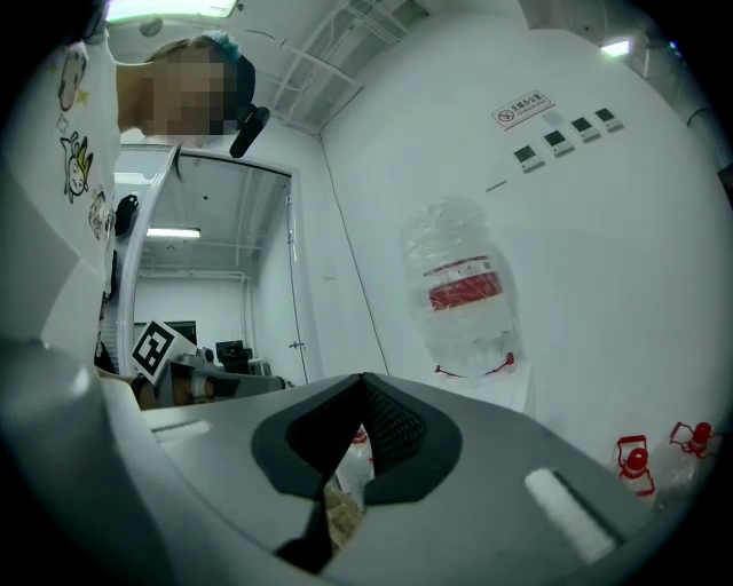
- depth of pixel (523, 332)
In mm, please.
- 419 mm.
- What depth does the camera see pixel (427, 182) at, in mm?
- 660 mm.
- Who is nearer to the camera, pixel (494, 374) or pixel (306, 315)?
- Pixel (494, 374).
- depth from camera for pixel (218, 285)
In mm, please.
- 3561 mm.
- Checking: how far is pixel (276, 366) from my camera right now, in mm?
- 2678 mm.
